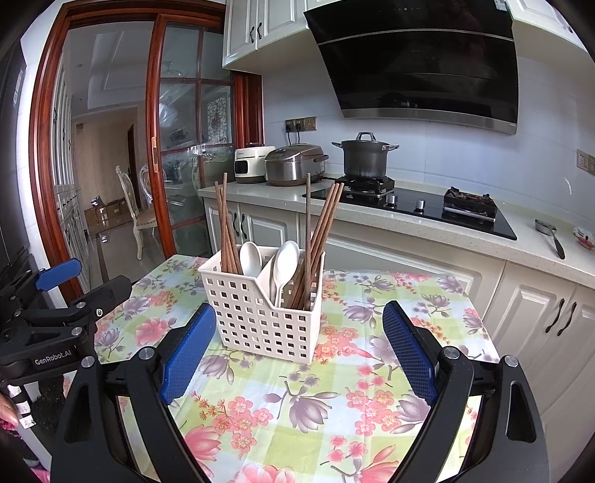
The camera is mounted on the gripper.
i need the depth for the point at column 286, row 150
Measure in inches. It's about 44.8 inches away.
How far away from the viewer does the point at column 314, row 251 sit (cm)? It's 30.8 centimetres away.
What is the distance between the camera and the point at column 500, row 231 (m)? Looks like 0.506 metres.
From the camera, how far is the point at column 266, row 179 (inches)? 48.9 inches.
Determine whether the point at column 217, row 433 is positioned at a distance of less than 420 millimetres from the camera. Yes.
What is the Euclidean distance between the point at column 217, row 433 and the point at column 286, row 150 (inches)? I get 46.3 inches.
